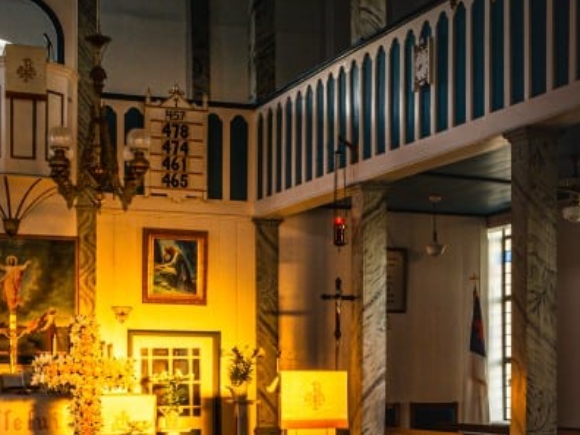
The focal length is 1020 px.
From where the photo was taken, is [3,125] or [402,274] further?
[402,274]

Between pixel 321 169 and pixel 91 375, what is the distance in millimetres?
4858

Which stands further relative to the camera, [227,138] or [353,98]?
[227,138]

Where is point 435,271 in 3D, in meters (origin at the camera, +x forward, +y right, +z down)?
(14.93, 2.08, 0.79)

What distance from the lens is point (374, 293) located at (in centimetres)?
1051

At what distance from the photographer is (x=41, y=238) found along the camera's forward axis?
12.3 m

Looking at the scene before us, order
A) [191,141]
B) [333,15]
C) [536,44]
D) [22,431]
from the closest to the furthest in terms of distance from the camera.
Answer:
[536,44] < [22,431] < [191,141] < [333,15]

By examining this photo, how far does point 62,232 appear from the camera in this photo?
1247 centimetres

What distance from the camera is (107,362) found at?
324 inches

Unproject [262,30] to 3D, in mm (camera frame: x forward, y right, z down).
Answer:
(13237, -361, -2403)

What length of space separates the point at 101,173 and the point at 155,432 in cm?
422

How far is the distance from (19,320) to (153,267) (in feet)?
6.00

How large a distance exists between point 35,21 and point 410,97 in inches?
251

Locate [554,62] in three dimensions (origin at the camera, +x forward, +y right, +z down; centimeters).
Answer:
(814, 202, -119)

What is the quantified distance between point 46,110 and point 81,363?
418 centimetres

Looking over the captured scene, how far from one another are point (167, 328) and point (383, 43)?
4.69m

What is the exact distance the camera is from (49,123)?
426 inches

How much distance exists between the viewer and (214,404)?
1313 cm

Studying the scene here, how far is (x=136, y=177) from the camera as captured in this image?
8.71m

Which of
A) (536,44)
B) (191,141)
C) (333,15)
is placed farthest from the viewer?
(333,15)

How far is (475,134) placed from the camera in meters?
9.01

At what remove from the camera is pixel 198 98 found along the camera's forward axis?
13.9m
